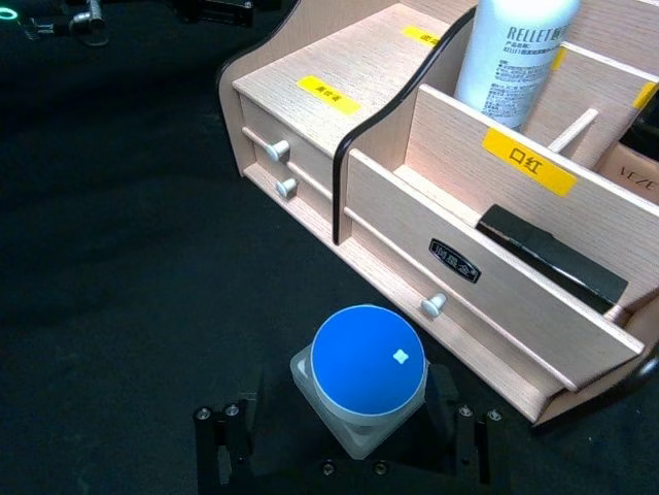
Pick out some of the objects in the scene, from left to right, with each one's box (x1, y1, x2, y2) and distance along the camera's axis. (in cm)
1. wooden desktop organizer: [219, 0, 659, 425], 25.0 cm
2. white bottle: [454, 0, 580, 130], 19.0 cm

